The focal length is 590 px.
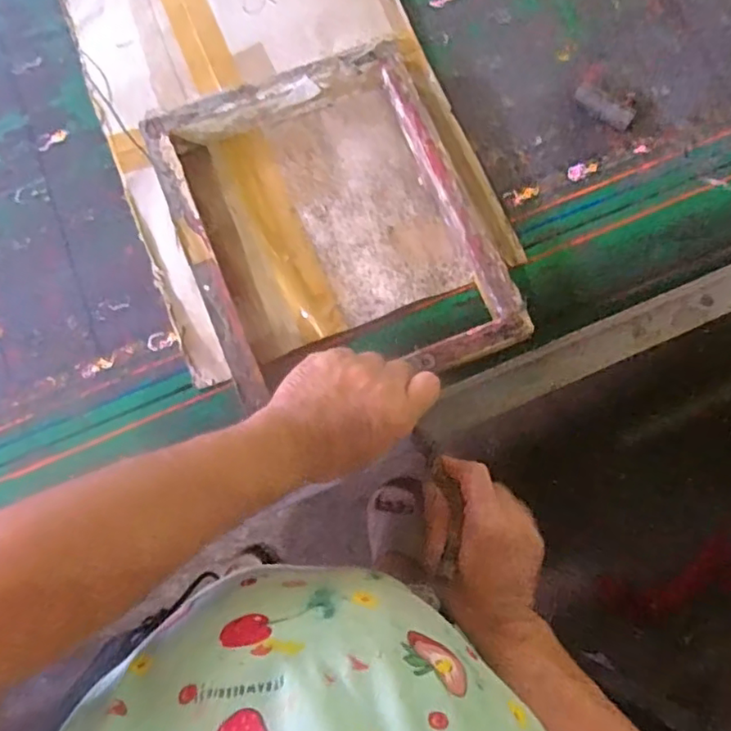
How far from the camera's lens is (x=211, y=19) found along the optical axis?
0.655 m

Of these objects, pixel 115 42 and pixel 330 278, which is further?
pixel 115 42

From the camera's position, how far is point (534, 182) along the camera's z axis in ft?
2.015

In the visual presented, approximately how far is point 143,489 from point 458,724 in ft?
0.718

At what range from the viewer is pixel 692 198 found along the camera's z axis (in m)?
0.616

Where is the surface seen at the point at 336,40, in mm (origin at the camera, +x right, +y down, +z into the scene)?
(-31, -353, 649)

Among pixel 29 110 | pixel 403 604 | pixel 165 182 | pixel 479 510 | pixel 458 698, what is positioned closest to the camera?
pixel 458 698

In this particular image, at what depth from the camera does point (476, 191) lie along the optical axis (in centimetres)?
59.7

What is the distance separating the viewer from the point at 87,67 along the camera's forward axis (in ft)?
2.113

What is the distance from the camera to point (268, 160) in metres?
0.614

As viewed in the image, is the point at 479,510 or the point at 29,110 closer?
the point at 479,510

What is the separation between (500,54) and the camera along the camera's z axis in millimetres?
660

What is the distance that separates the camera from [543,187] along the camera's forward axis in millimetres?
614

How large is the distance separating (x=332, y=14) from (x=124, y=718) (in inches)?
26.35

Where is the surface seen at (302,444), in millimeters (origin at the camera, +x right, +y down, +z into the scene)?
(-46, 57, 429)

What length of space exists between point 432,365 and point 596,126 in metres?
0.336

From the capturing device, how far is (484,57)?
65.8cm

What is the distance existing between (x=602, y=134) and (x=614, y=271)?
0.496 feet

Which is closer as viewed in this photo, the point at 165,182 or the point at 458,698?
the point at 458,698

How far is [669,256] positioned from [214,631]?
1.795ft

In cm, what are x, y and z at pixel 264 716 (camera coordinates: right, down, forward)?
(-5.1, 17.7, 29.7)

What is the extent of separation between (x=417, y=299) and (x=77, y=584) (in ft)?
1.242

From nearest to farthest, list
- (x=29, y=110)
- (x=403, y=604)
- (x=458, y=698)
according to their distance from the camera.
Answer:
(x=458, y=698)
(x=403, y=604)
(x=29, y=110)
